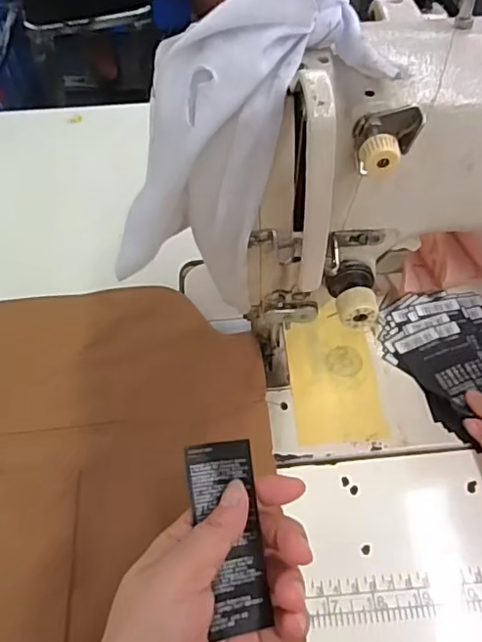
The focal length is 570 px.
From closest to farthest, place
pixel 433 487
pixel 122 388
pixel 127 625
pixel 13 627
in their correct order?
pixel 127 625 → pixel 13 627 → pixel 433 487 → pixel 122 388

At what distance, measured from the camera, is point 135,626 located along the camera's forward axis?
0.241 m

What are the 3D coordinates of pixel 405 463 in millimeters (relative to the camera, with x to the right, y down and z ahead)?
(104, 90, 356)

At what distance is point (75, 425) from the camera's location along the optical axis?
38.0 centimetres

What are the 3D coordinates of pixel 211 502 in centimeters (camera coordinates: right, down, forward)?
(-1.5, 9.2, 29.0)

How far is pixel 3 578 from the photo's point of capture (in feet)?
1.066

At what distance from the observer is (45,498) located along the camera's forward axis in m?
0.352

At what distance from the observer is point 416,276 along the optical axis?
1.444ft

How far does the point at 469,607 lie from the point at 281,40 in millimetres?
299

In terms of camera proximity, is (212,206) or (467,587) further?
(467,587)

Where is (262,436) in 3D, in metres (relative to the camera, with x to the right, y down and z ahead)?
(0.014, 0.074, 0.365)

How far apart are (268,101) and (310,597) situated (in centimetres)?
25.6

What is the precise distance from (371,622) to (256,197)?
23.3 cm

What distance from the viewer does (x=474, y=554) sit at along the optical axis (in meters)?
0.321

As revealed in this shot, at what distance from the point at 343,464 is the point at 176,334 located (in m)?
0.147

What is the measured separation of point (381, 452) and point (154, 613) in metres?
0.177

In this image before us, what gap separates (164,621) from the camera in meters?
0.242

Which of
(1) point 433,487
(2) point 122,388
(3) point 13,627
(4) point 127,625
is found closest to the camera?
(4) point 127,625

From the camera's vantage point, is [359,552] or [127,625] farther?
[359,552]

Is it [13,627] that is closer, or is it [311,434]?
[13,627]

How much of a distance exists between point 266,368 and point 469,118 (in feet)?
0.737

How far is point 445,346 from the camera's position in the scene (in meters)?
0.402

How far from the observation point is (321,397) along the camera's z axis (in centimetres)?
38.7
